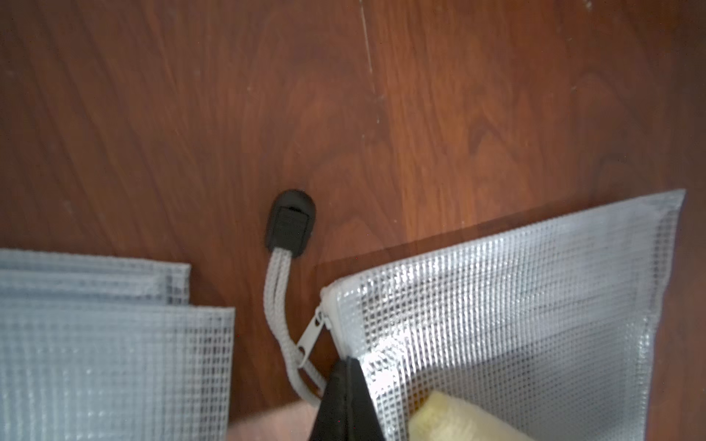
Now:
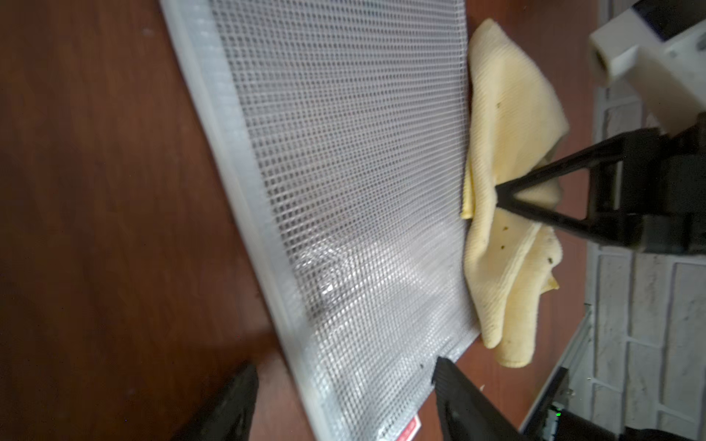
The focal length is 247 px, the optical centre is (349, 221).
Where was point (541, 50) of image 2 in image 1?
out of view
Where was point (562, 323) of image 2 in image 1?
out of view
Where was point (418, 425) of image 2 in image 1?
out of view
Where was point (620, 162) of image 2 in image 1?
out of view
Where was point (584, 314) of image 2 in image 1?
out of view
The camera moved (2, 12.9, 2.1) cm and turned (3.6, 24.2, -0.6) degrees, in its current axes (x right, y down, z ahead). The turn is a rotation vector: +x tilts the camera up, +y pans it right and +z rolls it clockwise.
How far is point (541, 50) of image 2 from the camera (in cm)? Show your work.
Match in image 1: out of view, so can't triangulate
Depth by eye ≈ 25.9 cm
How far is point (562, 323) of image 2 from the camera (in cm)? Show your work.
Match in image 1: out of view, so can't triangulate
Depth by eye ≈ 37.6 cm
